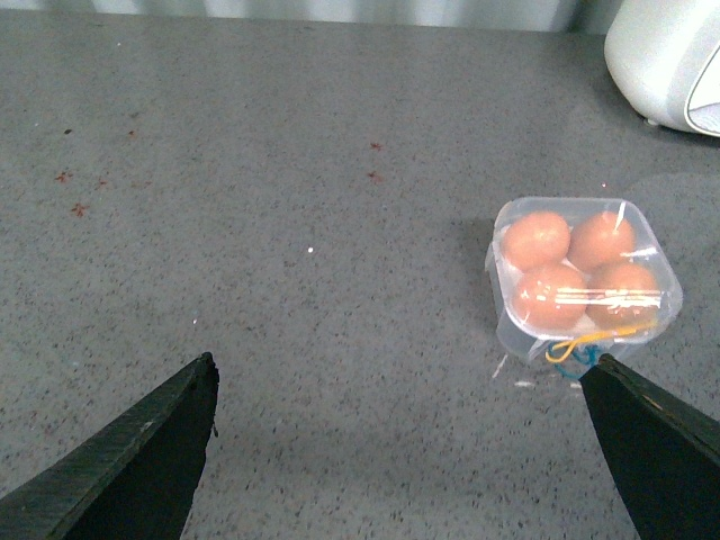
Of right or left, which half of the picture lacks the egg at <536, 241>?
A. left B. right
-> A
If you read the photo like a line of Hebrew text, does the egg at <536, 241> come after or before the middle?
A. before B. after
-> A
